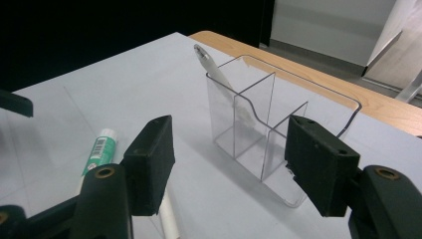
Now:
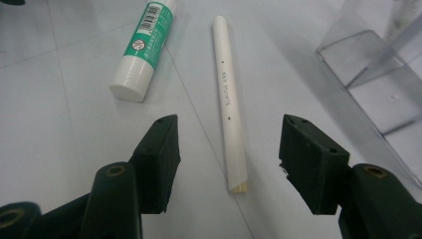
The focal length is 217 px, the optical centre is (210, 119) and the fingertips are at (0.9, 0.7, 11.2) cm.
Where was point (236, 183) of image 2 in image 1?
out of view
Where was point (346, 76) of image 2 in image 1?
[233, 151]
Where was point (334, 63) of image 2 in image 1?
[224, 145]
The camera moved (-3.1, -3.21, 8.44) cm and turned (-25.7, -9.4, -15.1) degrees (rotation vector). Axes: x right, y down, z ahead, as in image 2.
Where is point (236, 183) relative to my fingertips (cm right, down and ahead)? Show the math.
Match in image 1: out of view, so can't triangulate
Depth by eye ~ 13.3 cm
Right of the camera = (x - centre x) * depth / focal length = (236 - 210) * 13.3 / 217 = 1.6 cm
Down from the camera = (y - centre y) * depth / focal length = (183 - 119) * 13.3 / 217 = 3.9 cm
Offset = (right, down, depth) - fingertips = (1.6, 3.9, 13.3) - (0.9, 0.7, 11.2) = (0.7, 3.2, 2.1) cm
Between the fingers? no
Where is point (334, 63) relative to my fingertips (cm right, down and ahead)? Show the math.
Match in image 1: (224, 145)
Lens distortion: small
With the camera's turn undone = (224, 145) rotated by (25.7, 9.4, 15.1) degrees = (268, 53)
Parallax in x = 268 - 334 = -66 px
Pixels from centre = 268 - 210 = 58 px
Depth = (focal length * move right - pixels from centre * move ahead) / parallax = (217 * (-3.1) - 58 * 8.44) / (-66) = (-672.7 - 489.52) / (-66) = -1162.22 / (-66) = 17.6 cm
Right of the camera ~ 10.2 cm
Down from the camera ~ -4.6 cm
Offset = (right, down, depth) - fingertips = (10.2, -4.6, 17.6) - (0.9, 0.7, 11.2) = (9.3, -5.3, 6.4) cm
Between the fingers? no
